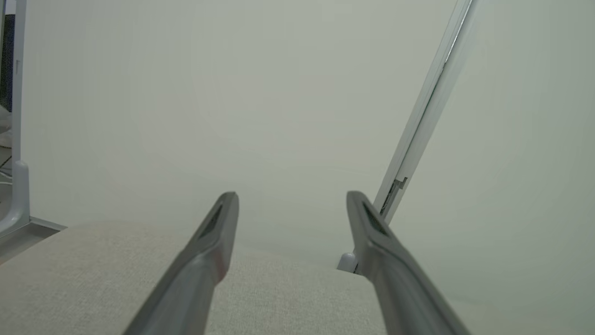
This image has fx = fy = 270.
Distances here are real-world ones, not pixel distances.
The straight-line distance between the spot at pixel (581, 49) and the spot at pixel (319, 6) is 63.8 cm.
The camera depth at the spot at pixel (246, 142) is 67.5 cm.
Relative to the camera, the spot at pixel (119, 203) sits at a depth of 71.1 cm.
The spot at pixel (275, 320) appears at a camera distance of 29.3 cm.
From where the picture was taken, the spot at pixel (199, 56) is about 62.4 cm away.
